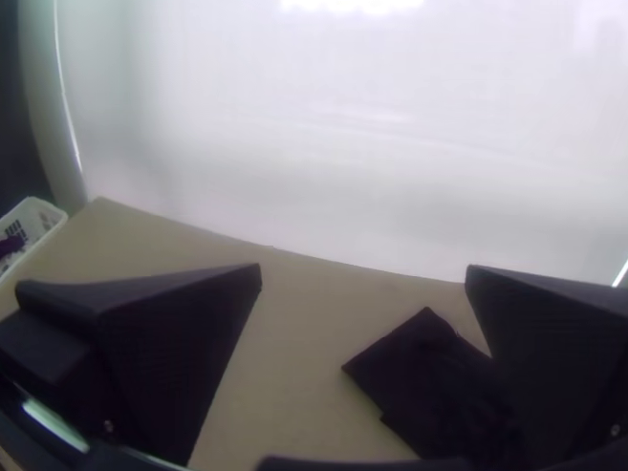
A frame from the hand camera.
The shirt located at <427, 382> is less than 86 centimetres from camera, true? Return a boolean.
True
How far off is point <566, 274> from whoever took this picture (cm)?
~62.6 centimetres
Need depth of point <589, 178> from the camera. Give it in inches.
~18.9 inches
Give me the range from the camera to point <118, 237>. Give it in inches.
~29.1 inches
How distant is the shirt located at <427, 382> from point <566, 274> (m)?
~0.506 metres
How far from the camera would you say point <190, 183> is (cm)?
~86.5 centimetres
